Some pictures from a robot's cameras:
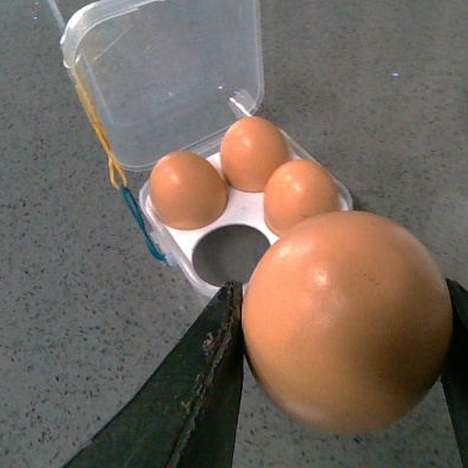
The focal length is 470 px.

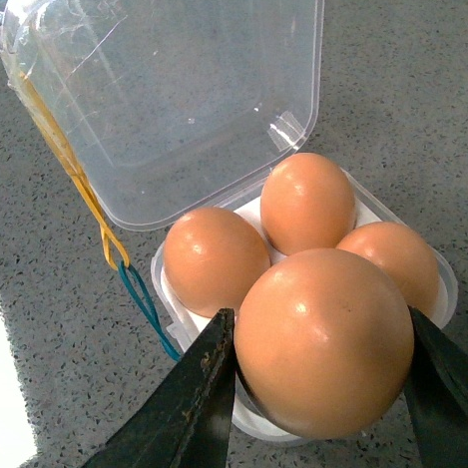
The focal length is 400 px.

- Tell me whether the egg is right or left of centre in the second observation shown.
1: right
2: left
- 1
